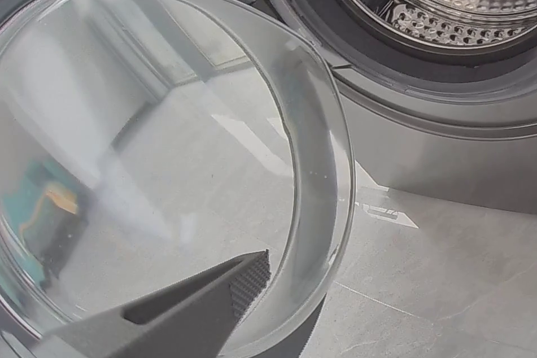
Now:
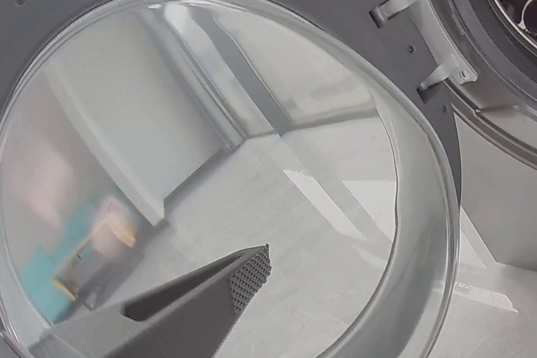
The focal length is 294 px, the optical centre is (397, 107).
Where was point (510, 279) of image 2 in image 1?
[393, 202]
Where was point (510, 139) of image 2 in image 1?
[354, 91]
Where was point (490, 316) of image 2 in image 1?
[376, 233]
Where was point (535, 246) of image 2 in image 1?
[405, 175]
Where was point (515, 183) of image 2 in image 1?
[368, 124]
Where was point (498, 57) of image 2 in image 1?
[330, 32]
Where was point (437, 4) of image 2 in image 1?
out of view
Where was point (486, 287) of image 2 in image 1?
[374, 210]
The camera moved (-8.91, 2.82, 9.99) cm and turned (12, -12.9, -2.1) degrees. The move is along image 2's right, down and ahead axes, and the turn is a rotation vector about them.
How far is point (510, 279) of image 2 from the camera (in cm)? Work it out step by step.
Match in image 1: (393, 202)
Lens distortion: too large to triangulate
Estimated depth ≈ 47.8 cm
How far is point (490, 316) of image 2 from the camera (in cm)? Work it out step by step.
Match in image 1: (376, 233)
Lens distortion: too large to triangulate
Estimated depth ≈ 43.5 cm
